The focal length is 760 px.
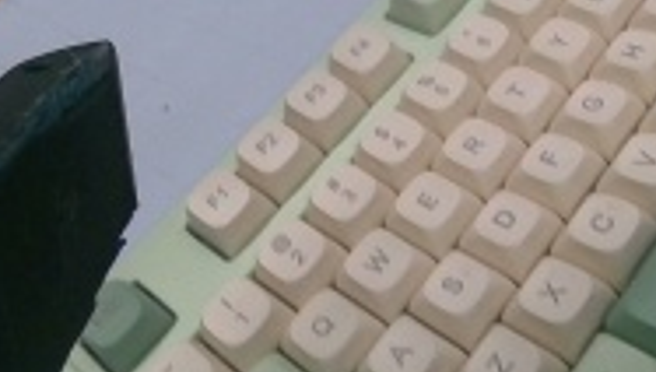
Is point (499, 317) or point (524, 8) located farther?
point (524, 8)

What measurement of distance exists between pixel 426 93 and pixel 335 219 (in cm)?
4.1

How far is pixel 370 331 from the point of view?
0.552 feet

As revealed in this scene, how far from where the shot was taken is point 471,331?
6.28 inches

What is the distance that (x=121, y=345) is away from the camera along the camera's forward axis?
0.183 meters

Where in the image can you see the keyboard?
(545, 12)

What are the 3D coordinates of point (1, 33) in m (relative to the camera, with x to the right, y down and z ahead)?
(-0.158, -0.075, 0.376)

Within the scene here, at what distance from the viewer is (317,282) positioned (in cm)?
17.9

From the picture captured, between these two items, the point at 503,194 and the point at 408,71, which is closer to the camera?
the point at 503,194

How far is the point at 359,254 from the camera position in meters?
0.177

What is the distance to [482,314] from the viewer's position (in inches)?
6.31

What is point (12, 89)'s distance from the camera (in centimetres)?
9.2

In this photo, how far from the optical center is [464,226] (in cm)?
17.7

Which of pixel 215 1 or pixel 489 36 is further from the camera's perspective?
pixel 215 1

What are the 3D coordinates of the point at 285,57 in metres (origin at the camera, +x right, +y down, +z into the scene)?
(-0.015, -0.048, 0.284)

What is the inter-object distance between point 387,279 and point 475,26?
76 mm

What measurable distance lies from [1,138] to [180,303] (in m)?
0.118
